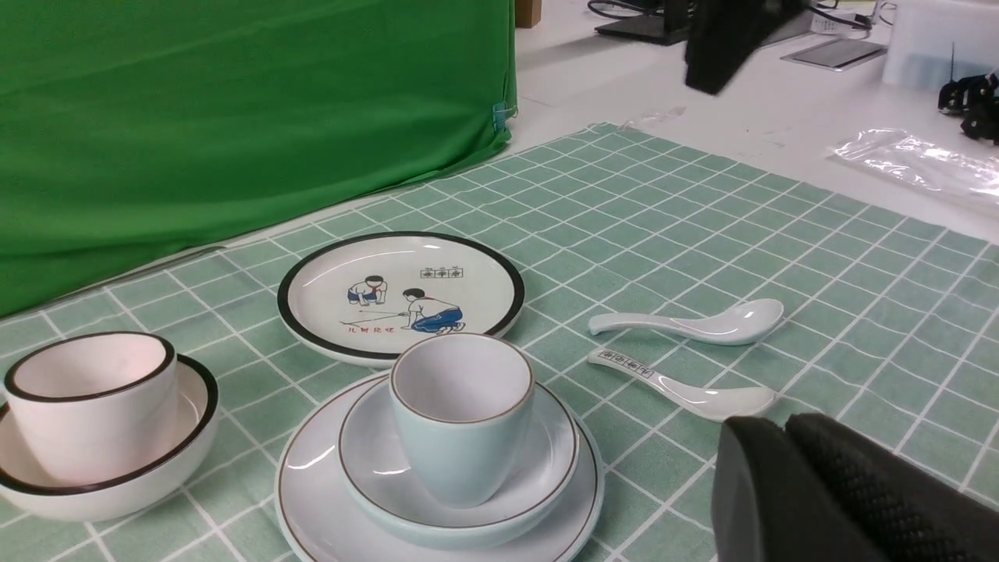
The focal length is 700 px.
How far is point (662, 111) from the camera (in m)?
1.05
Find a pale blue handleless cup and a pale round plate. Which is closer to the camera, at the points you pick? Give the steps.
Pale blue handleless cup: pixel (463, 375), depth ≈ 38.8 cm
Pale round plate: pixel (390, 289), depth ≈ 58.3 cm
Comparison: 38.8 < 58.3
Closer to the camera: pale blue handleless cup
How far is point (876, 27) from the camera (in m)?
1.67
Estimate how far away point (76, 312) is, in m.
0.55
